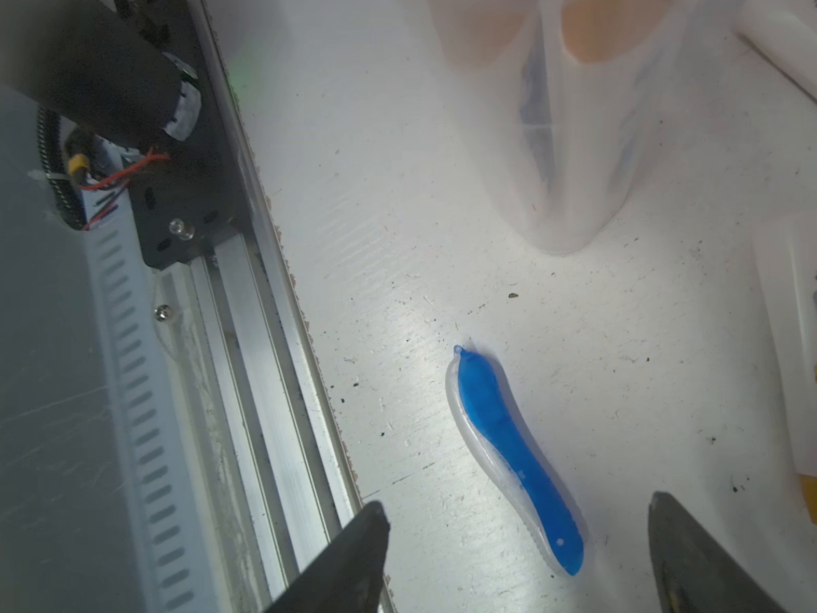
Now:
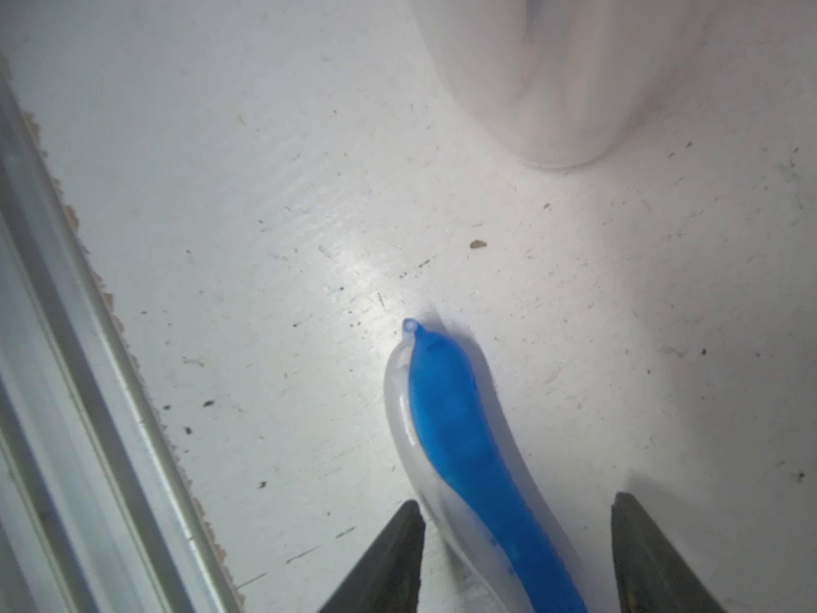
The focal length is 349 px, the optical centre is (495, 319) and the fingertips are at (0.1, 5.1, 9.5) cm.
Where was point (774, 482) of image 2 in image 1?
[696, 443]
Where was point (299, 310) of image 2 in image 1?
[410, 332]
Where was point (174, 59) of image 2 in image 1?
[354, 198]
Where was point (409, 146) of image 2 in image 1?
[476, 241]
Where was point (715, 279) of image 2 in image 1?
[653, 316]
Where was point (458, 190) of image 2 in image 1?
[502, 265]
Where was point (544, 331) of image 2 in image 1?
[551, 346]
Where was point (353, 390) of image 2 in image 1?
[438, 379]
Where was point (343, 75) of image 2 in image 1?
[442, 204]
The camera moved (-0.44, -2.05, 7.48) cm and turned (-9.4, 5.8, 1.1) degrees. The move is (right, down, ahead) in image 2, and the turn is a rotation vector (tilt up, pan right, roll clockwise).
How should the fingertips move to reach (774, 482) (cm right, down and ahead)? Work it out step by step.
Same point in image 1: (696, 443)
Lens distortion: small
Without the rotation = (696, 443) rotated by (9.4, -5.8, -1.1) degrees = (646, 374)
Disparity in x = 646 − 774 = -128 px
Pixels from centre = 646 − 495 = 151 px
Depth = (focal length × move right − pixels from centre × move ahead) ÷ disparity = (349 × (-0.44) − 151 × 7.48) ÷ (-128) = (-153.56 − 1129.48) ÷ (-128) = -1283.04 ÷ (-128) = 10.0 cm
Right of the camera ≈ 8.0 cm
Down from the camera ≈ 4.3 cm
From the fingertips = (right, down, depth) − fingertips = (8.0, 4.3, 10.0) − (0.1, 5.1, 9.5) = (7.9, -0.8, 0.5) cm
Between the fingers? no
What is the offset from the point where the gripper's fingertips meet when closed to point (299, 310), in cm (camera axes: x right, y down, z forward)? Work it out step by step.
Same point in image 1: (410, 332)
Lens distortion: small
Without the rotation = (410, 332) rotated by (9.4, -5.8, -1.1) degrees = (370, 276)
Disparity in x = 370 − 299 = 71 px
Pixels from centre = 370 − 495 = -125 px
Depth = (focal length × move right − pixels from centre × move ahead) ÷ disparity = (349 × (-0.44) − (-125) × 7.48) ÷ 71 = (-153.56 − (-935)) ÷ 71 = 781.44 ÷ 71 = 11.0 cm
Right of the camera = (x − centre x) × depth ÷ focal length = (299 − 495) × 11.0 ÷ 349 = -6.2 cm
Down from the camera = (y − centre y) × depth ÷ focal length = (310 − 319) × 11.0 ÷ 349 = -0.3 cm
From the fingertips = (right, down, depth) − fingertips = (-6.2, -0.3, 11.0) − (0.1, 5.1, 9.5) = (-6.3, -5.4, 1.5) cm
Between the fingers? no
